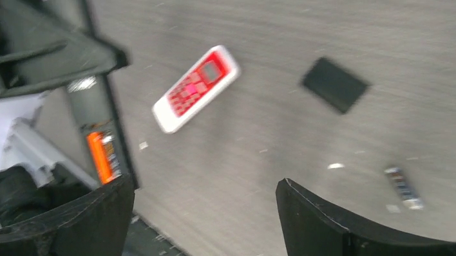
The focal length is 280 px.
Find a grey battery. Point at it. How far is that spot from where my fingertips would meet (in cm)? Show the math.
Where the fingertips would meet: at (204, 181), depth: about 14.9 cm
Grey battery: at (404, 186), depth: about 25.8 cm
Ahead = object depth - fingertip depth = 25.8 - 14.9 = 10.9 cm
Right of the fingertips: about 18.4 cm
Down from the fingertips: about 1.7 cm
Straight-line distance = sqrt(ahead^2 + right^2 + down^2) = sqrt(10.9^2 + 18.4^2 + 1.7^2) = 21.5 cm
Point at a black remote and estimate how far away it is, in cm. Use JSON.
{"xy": [108, 133], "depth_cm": 21.0}
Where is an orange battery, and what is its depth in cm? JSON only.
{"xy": [96, 155], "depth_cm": 21.6}
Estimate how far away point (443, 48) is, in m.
0.26
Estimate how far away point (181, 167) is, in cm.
39.9
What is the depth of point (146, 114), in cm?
44.0
